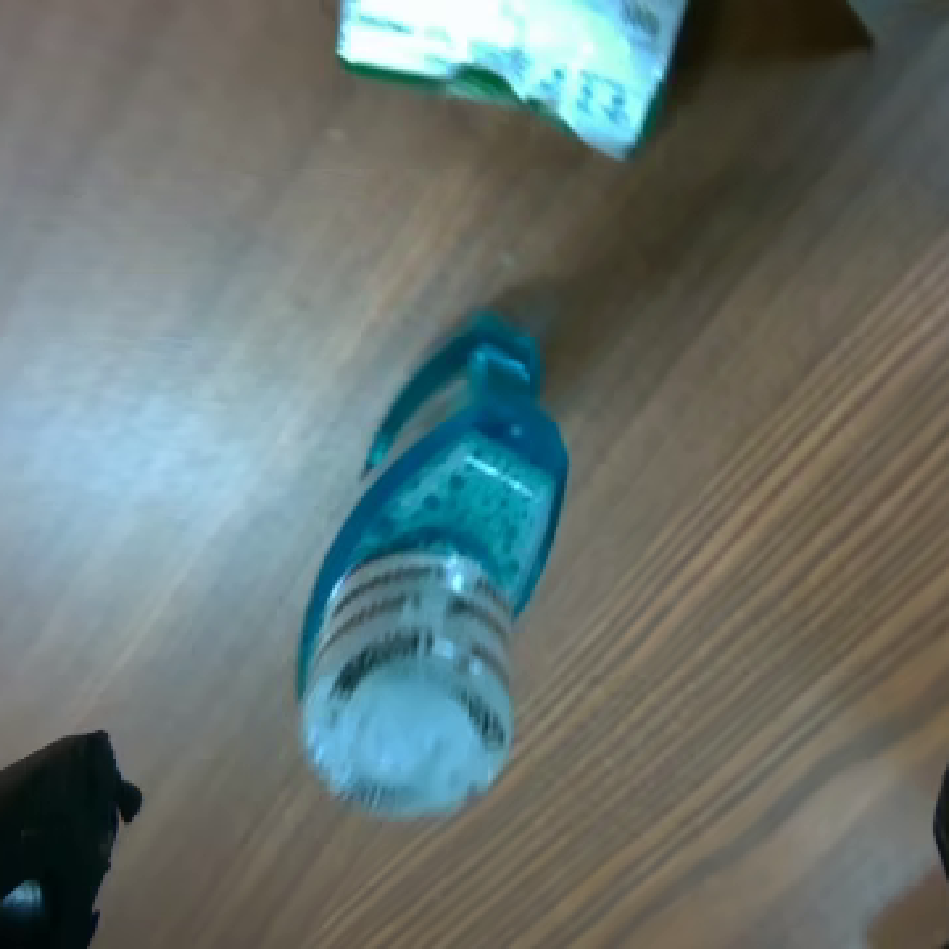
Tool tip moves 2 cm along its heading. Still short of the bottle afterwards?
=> Yes.
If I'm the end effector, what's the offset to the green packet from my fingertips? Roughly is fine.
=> Right by 1 cm, then up by 7 cm, then forward by 18 cm.
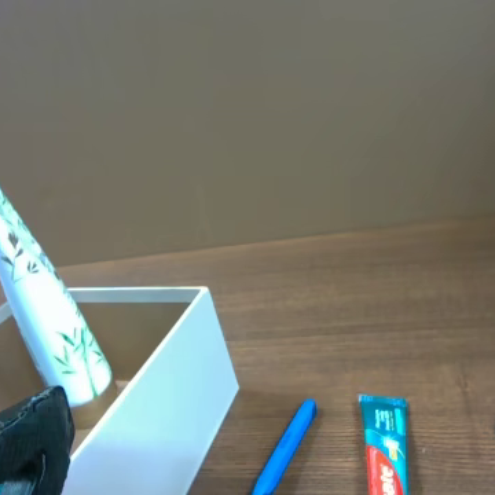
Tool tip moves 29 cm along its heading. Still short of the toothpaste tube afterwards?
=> No.
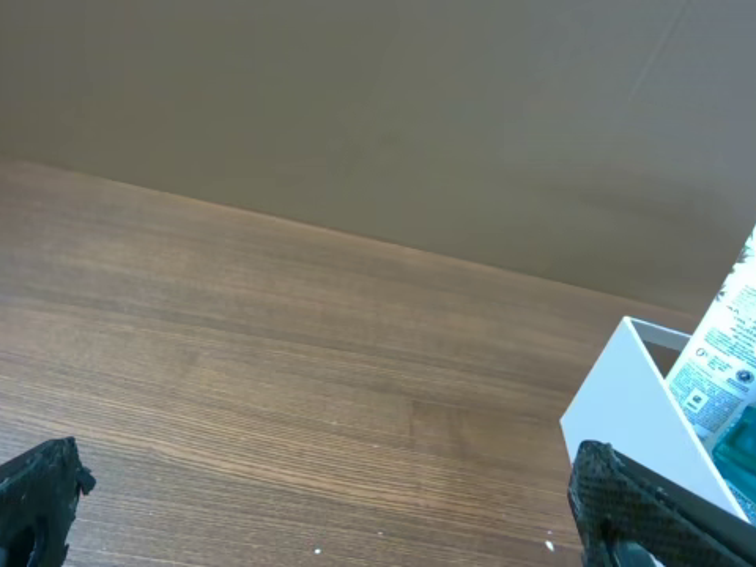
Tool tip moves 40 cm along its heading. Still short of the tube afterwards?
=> No.
